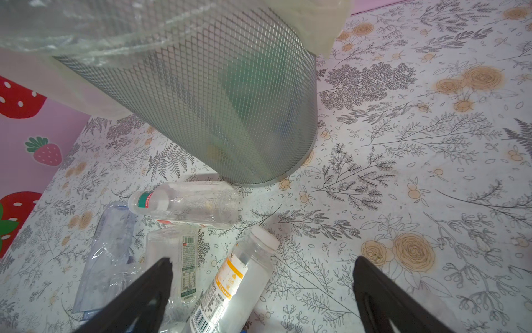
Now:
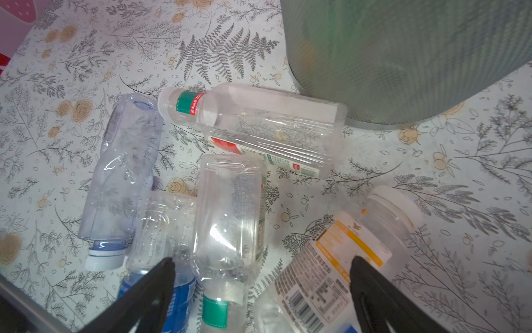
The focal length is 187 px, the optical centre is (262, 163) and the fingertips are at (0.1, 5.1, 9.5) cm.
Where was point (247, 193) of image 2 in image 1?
[175, 252]
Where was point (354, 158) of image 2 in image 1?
[254, 208]
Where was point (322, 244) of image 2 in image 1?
[217, 275]
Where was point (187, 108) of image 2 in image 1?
[143, 204]
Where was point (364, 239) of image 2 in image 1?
[234, 263]
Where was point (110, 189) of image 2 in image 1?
[100, 275]
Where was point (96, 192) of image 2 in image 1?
[85, 277]
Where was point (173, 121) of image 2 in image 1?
[140, 213]
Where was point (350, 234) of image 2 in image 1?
[228, 262]
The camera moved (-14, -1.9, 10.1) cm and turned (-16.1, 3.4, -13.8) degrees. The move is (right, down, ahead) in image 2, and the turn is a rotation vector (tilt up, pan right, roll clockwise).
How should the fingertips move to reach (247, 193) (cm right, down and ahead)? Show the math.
Same point in image 1: (175, 252)
Lens distortion: small
With the camera's turn undone = (175, 252) rotated by (16.1, -3.4, 13.8) degrees = (156, 173)
Shift in x = 156 - 247 = -91 px
Pixels from centre = 156 - 262 = -106 px
Depth = (focal length · move right - pixels from centre · move ahead) / shift = (187 · (-14) - (-106) · 10.1) / (-91) = (-2618 - (-1070.6)) / (-91) = -1547.4 / (-91) = 17.0 cm
Right of the camera ≈ -1.4 cm
Down from the camera ≈ 2.5 cm
From the fingertips = (right, down, depth) - fingertips = (-1.4, 2.5, 17.0) - (0.1, 5.1, 9.5) = (-1.5, -2.6, 7.5) cm
Would the fingertips close on that exact spot? no
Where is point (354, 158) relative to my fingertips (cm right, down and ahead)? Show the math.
Same point in image 1: (254, 208)
Lens distortion: small
With the camera's turn undone = (254, 208) rotated by (16.1, -3.4, 13.8) degrees = (239, 151)
Shift in x = 239 - 354 = -115 px
Pixels from centre = 239 - 262 = -23 px
Depth = (focal length · move right - pixels from centre · move ahead) / shift = (187 · (-14) - (-23) · 10.1) / (-115) = (-2618 - (-232.3)) / (-115) = -2385.7 / (-115) = 20.7 cm
Right of the camera = (x - centre x) · depth / focal length = (354 - 262) · 20.7 / 187 = 10.2 cm
Down from the camera = (y - centre y) · depth / focal length = (158 - 163) · 20.7 / 187 = -0.6 cm
From the fingertips = (right, down, depth) - fingertips = (10.2, -0.6, 20.7) - (0.1, 5.1, 9.5) = (10.1, -5.7, 11.2) cm
Would the fingertips close on that exact spot? no
